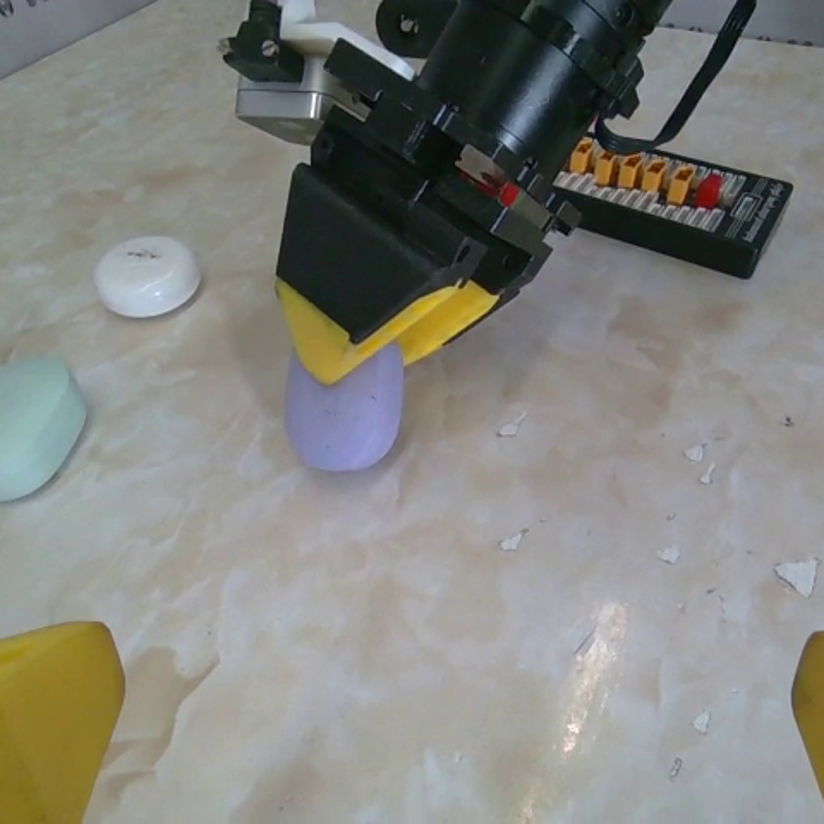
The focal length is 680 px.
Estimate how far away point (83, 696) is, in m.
0.087
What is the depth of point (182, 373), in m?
0.300
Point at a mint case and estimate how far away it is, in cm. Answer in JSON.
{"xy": [12, 430], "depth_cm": 24.8}
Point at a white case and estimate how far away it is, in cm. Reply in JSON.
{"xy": [148, 275], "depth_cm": 31.4}
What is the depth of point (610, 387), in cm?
28.6
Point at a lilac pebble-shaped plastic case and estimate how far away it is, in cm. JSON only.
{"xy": [342, 412], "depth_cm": 24.1}
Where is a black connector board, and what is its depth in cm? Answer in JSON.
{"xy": [677, 186], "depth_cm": 34.4}
